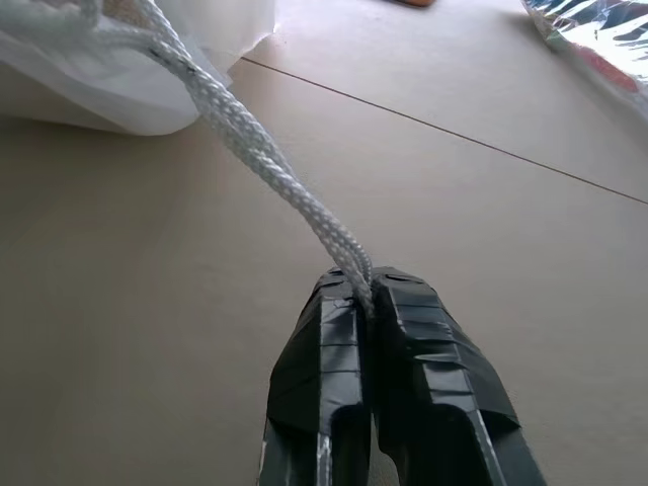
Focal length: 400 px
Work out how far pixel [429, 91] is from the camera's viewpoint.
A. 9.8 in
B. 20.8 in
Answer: A
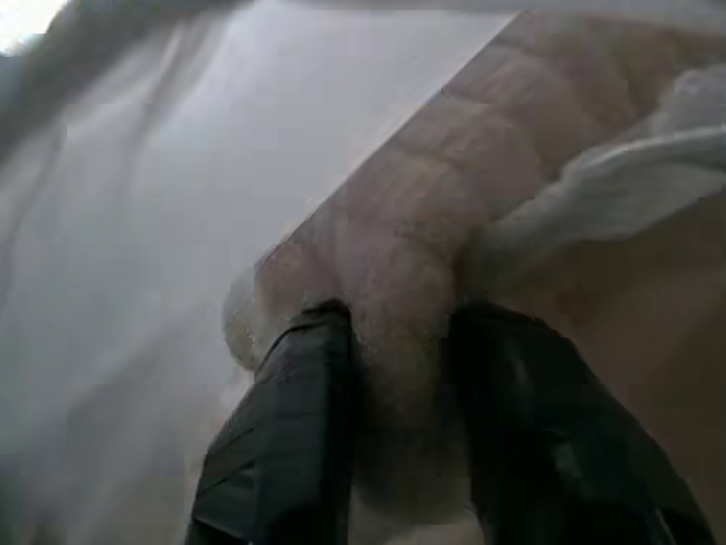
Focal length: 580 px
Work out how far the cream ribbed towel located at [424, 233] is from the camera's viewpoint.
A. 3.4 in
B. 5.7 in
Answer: A
